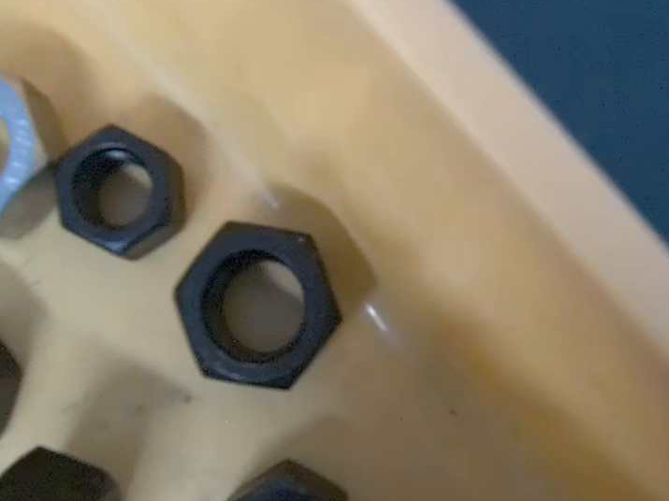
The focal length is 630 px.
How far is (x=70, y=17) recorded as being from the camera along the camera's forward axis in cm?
11.5

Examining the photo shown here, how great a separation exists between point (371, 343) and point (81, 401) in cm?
5.0

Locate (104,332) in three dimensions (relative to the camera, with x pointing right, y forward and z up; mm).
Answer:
(-39, 108, -13)

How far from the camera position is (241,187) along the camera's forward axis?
0.110 m

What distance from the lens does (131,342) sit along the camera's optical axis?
10.7 centimetres

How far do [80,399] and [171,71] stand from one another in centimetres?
5.4

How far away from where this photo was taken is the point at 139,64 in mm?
112

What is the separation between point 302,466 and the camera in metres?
0.103

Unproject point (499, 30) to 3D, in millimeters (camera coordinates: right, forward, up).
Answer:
(31, 122, 38)

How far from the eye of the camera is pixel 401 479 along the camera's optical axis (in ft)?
0.342

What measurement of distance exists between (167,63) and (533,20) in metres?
0.068

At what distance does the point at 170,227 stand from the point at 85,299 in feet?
0.064

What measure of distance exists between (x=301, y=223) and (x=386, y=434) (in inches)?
1.43

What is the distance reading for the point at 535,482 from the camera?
0.102m

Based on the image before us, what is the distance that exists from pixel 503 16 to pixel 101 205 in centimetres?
8.0

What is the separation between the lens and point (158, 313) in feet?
0.351

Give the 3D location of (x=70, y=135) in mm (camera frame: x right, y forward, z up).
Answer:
(-44, 110, 18)

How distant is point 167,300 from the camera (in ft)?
0.352
